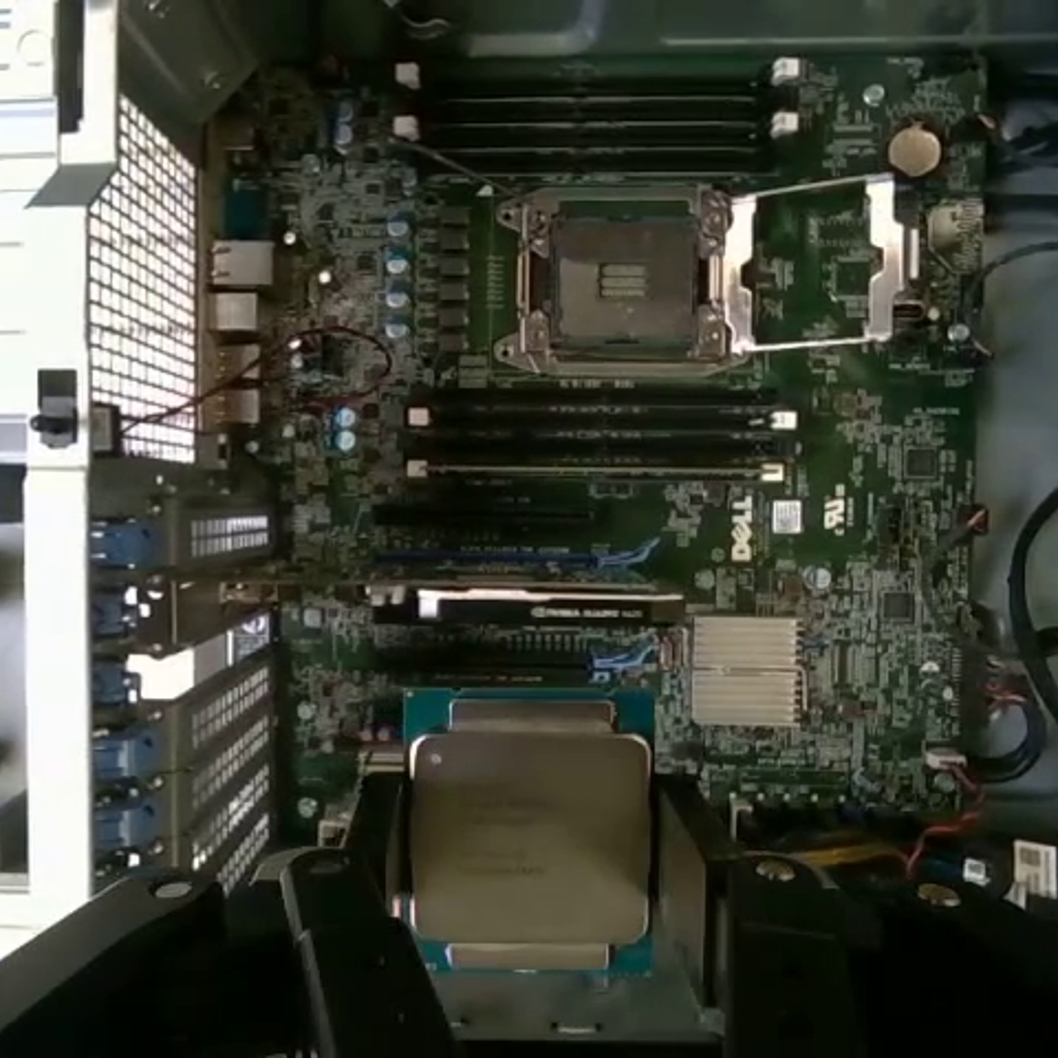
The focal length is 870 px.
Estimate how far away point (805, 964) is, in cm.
8.7
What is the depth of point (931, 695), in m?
0.356
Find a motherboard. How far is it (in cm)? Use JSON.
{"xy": [600, 406], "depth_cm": 35.6}
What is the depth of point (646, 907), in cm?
15.6
